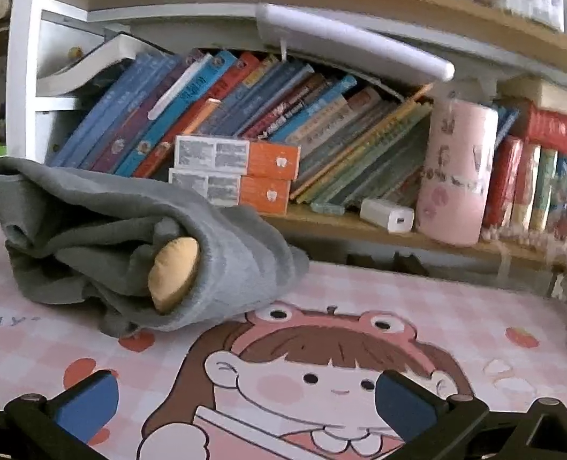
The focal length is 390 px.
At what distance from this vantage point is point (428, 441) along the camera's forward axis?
0.219 ft

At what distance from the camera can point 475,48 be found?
48.6 cm

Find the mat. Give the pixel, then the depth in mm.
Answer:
(525,329), 338 mm

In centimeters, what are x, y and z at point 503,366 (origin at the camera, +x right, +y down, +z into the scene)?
(18.0, 10.2, 27.2)

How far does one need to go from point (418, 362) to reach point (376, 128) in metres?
0.309

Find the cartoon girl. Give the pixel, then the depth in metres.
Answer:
(311, 377), 0.241 metres

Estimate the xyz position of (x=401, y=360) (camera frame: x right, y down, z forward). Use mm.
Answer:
(88, 92, 271)

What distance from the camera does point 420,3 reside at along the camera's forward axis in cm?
39.3

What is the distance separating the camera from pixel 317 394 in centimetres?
22.4

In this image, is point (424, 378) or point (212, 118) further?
point (212, 118)

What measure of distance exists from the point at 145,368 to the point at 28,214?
154mm

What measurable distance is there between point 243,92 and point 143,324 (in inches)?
14.11

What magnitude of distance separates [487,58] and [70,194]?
576 millimetres

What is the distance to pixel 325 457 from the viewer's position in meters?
0.176

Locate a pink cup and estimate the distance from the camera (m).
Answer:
(455, 174), 0.418 m

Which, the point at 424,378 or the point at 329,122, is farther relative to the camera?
the point at 329,122

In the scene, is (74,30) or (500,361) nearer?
(500,361)

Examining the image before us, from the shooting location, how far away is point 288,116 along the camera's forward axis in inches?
19.29

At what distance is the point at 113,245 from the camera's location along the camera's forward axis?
10.00 inches

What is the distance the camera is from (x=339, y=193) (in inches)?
20.13
